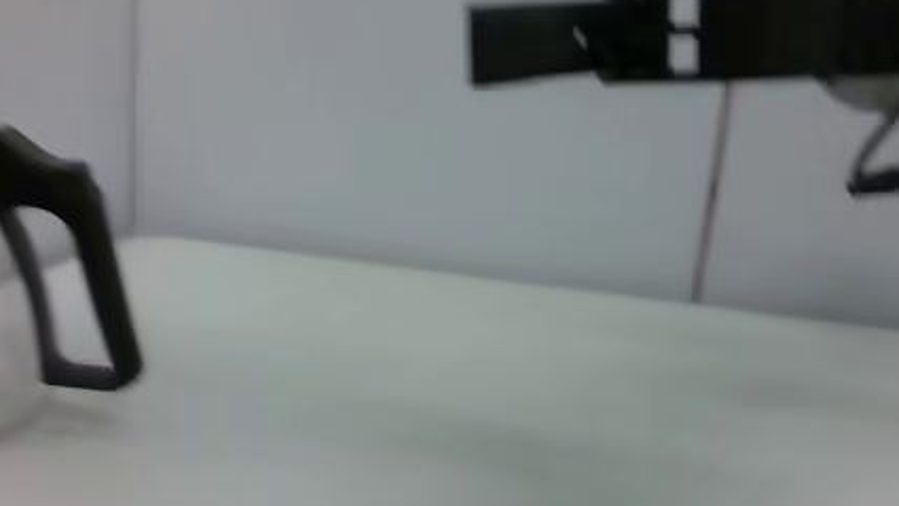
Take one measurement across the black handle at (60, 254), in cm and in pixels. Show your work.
True size ≈ 10.7 cm
Endpoints: (16, 130), (110, 391)
Size in pixels = √((110 − 16)² + (391 − 130)²) = 277 px
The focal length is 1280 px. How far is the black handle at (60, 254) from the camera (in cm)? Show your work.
Depth = focal length × true size ÷ size in pixels = 1280 × 10.7 ÷ 277 = 49.4 cm
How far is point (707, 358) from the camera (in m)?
0.694
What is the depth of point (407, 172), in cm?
84.4
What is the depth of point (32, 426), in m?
0.529
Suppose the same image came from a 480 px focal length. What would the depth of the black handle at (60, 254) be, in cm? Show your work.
Depth = focal length × true size ÷ size in pixels = 480 × 10.7 ÷ 277 = 18.5 cm
